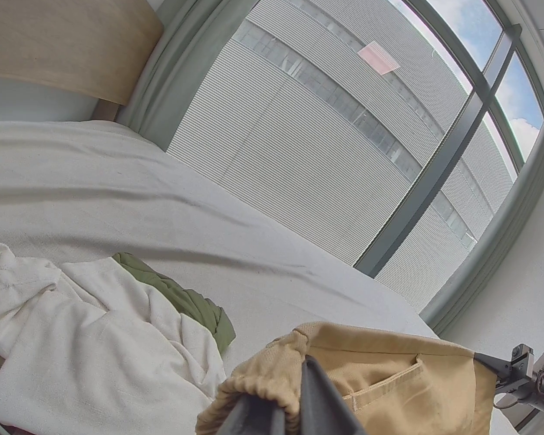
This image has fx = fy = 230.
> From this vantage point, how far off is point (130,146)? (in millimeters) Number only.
683
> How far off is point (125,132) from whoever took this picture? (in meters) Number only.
0.792
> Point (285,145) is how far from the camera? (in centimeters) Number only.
112.1
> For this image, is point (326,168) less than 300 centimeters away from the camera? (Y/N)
Y
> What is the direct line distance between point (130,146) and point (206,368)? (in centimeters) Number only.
76.4
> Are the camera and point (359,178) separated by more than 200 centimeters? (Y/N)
N
